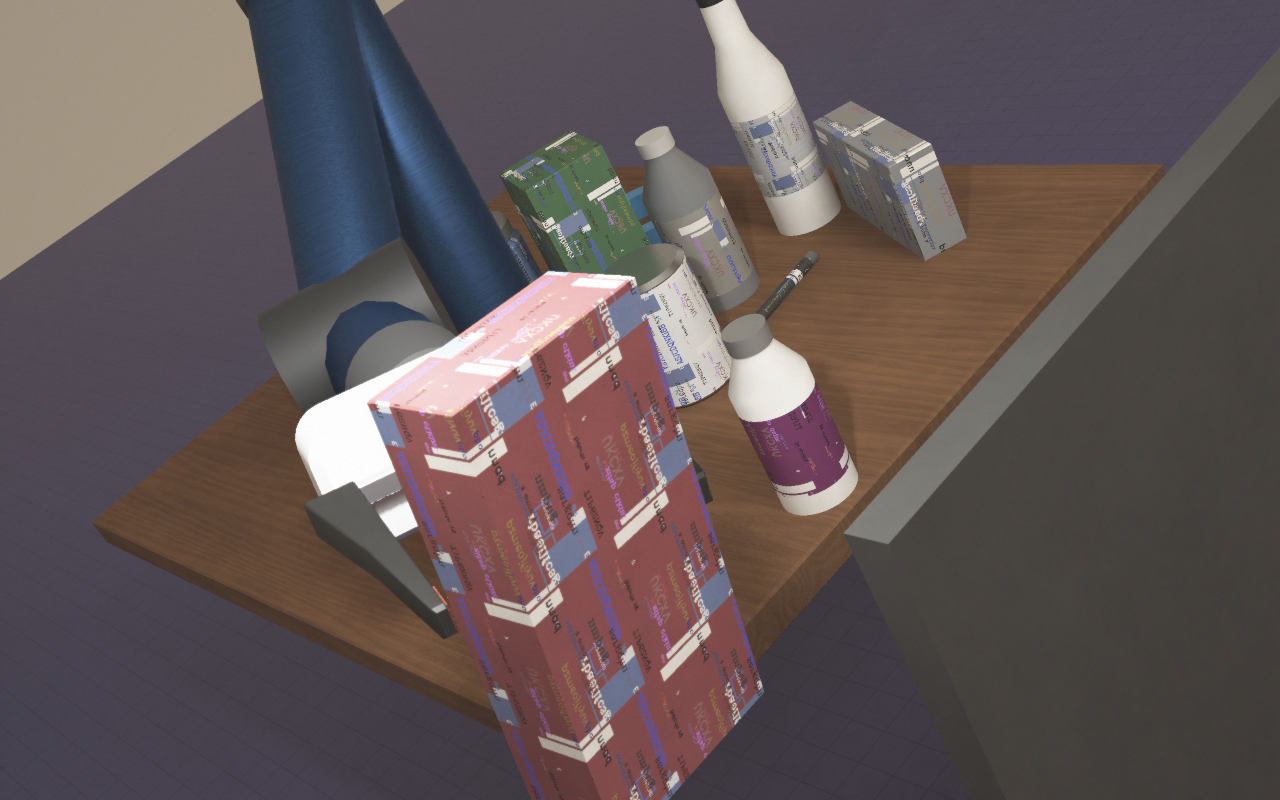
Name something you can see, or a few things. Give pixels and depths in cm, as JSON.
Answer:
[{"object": "pen", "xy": [788, 284], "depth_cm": 125.8}, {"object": "bottle", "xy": [786, 419], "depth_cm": 96.2}]

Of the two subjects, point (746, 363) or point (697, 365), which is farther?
point (697, 365)

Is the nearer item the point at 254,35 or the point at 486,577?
the point at 486,577

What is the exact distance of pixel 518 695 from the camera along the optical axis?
501 millimetres

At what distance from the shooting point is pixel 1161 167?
1174 mm

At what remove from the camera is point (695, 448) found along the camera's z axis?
112.9 cm

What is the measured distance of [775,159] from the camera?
1.306 meters

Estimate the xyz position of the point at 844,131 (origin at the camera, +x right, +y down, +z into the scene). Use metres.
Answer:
(0.167, -0.220, 1.259)

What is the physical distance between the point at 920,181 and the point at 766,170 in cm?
17.6

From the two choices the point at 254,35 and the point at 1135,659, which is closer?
the point at 1135,659

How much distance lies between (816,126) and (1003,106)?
1.700 metres

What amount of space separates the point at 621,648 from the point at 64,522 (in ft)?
9.727

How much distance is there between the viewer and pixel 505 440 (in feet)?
1.491

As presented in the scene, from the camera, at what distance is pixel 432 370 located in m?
0.469

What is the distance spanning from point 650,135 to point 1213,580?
0.706 meters

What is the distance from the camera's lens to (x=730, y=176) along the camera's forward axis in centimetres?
151.8

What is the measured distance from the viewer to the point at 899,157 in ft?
3.847

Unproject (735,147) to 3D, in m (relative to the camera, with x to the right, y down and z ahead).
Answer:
(0.205, -0.541, 3.293)
